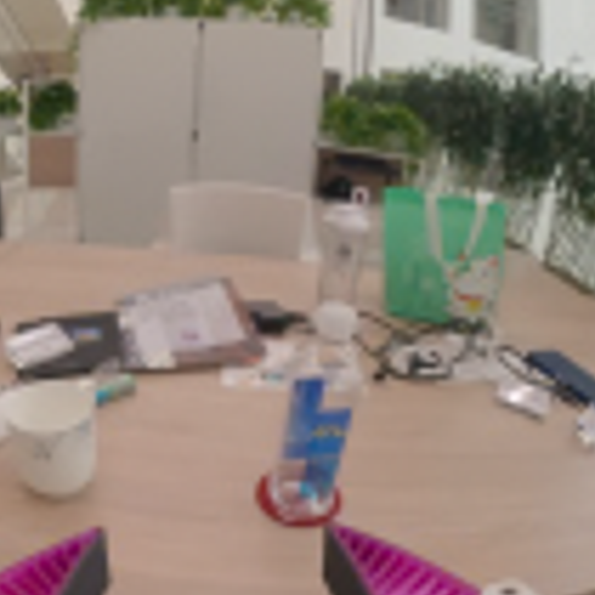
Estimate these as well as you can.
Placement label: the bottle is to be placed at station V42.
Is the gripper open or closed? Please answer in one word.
Open
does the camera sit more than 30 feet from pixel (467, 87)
no
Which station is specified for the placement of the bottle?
Station V42
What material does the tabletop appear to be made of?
Light-coloured wood
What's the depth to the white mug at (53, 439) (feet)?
approximately 1.2 feet
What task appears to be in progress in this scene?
The gripper appears to be approaching or releasing the bottle that stands on the red disc.
